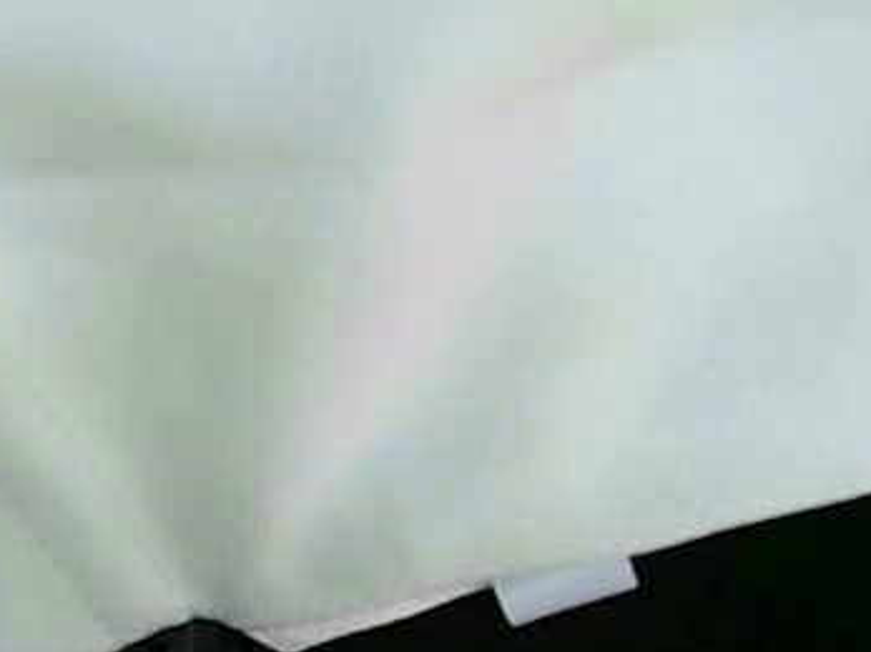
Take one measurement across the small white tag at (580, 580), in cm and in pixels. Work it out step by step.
Physical span ≈ 1.8 cm
Opposite edges: (501, 606), (630, 565)
Apparent span = √((630 − 501)² + (606 − 565)²) = 135 px
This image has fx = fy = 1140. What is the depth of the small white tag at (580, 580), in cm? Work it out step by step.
Distance from the camera = focal length × physical span ÷ apparent span = 1140 × 1.8 ÷ 135 = 15.2 cm
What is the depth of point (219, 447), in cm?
14.7
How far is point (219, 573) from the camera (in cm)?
15.1
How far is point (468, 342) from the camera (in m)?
0.15
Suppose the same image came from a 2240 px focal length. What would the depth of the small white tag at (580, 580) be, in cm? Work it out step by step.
Distance from the camera = focal length × physical span ÷ apparent span = 2240 × 1.8 ÷ 135 = 29.9 cm
